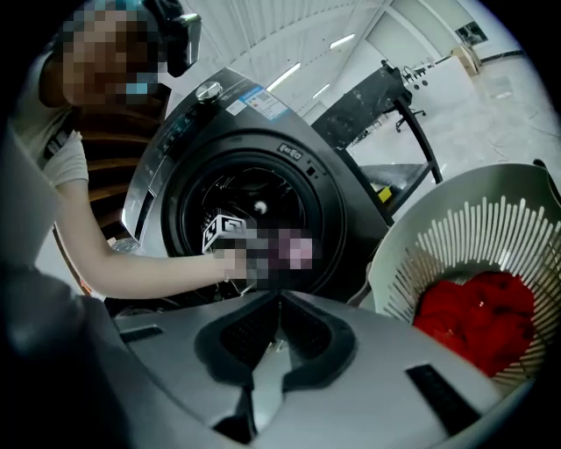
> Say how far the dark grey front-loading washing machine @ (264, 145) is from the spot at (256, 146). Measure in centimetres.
1.8 centimeters
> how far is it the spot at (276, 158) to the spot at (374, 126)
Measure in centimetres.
432.1 centimeters
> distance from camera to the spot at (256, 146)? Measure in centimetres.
26.9 centimeters
